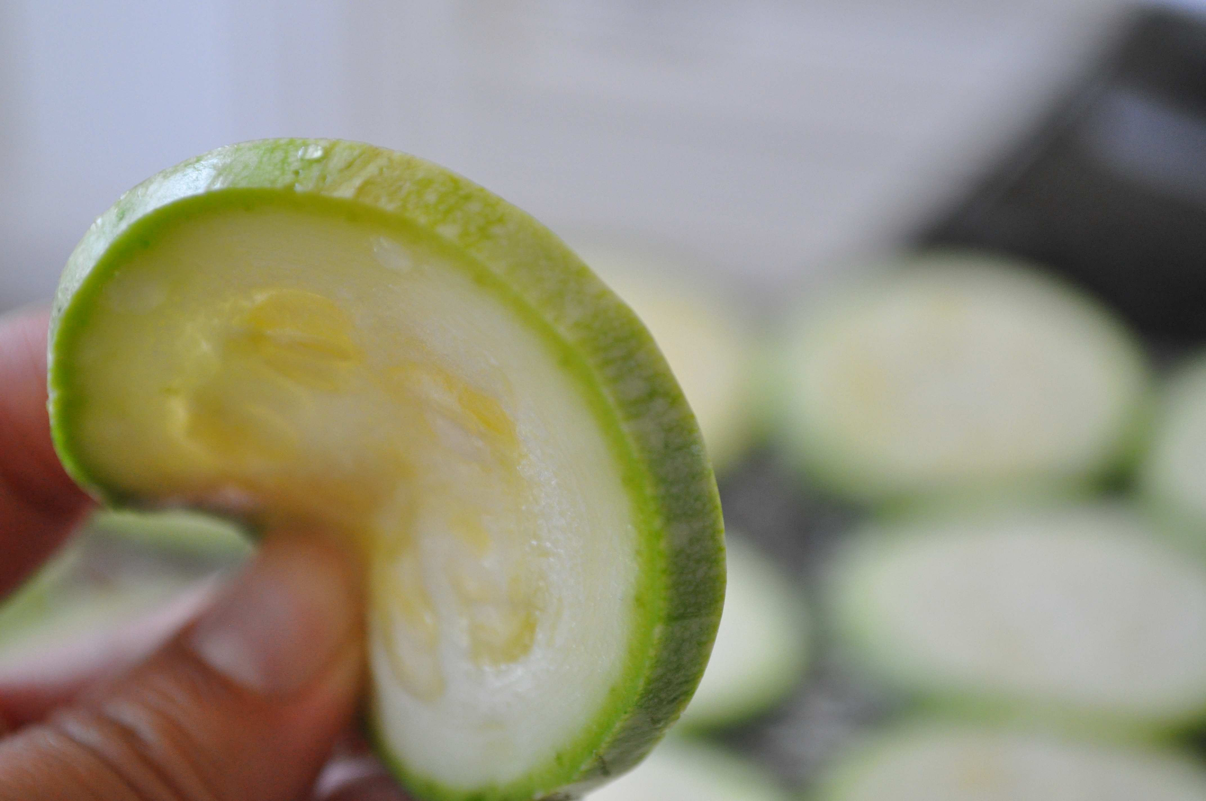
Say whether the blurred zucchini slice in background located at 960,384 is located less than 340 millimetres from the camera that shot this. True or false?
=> True
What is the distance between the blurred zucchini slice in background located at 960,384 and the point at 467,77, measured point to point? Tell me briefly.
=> Approximately 128 millimetres.
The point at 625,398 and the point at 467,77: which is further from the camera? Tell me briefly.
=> Looks like the point at 467,77.
